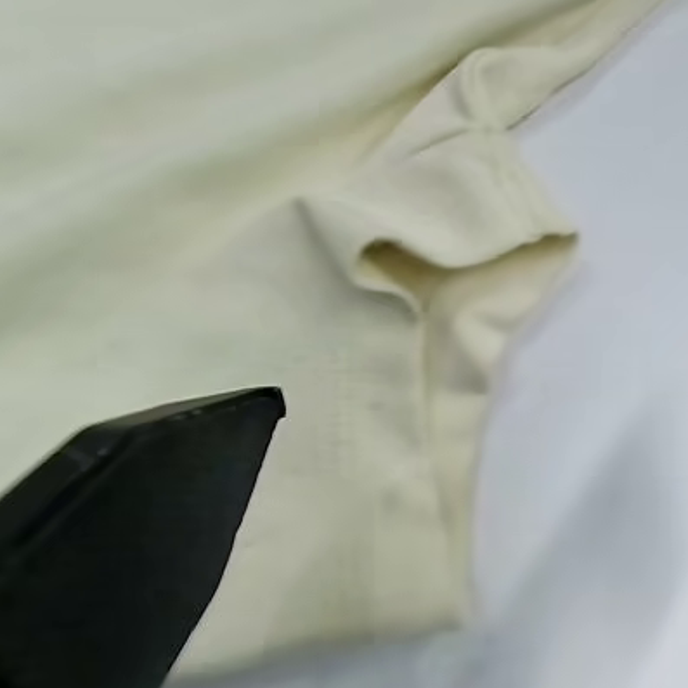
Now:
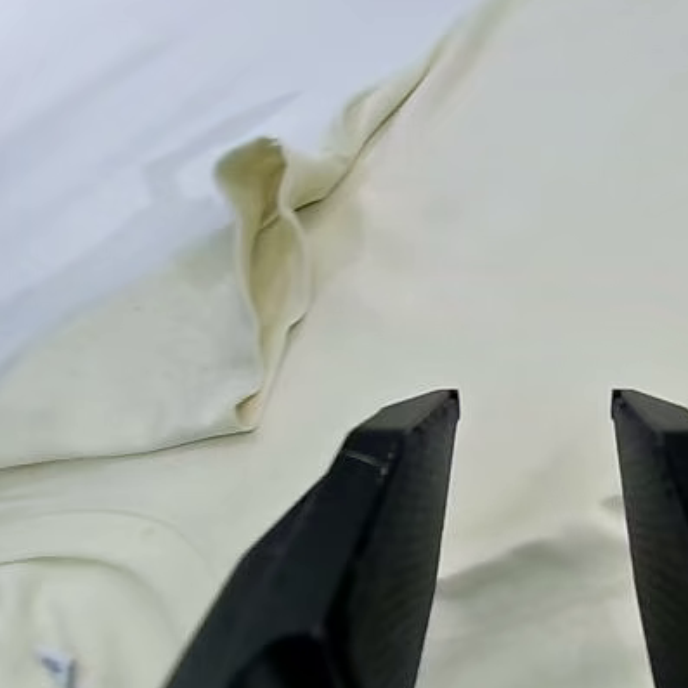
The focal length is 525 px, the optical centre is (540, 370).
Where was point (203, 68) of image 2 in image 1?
out of view
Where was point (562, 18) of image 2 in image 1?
out of view
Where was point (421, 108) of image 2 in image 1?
out of view
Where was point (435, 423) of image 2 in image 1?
on the gripper
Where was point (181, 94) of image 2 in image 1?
out of view
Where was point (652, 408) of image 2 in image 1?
on the gripper
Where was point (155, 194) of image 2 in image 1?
out of view
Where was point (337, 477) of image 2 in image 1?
on the gripper
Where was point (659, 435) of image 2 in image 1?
on the gripper
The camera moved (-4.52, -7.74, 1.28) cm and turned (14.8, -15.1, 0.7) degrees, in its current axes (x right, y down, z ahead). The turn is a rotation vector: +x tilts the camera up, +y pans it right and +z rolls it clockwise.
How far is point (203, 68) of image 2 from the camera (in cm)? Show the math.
Match in image 1: out of view, so can't triangulate
Depth by eye ≈ 33.3 cm
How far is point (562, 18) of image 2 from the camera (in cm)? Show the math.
Match in image 1: out of view, so can't triangulate
Depth by eye ≈ 29.0 cm
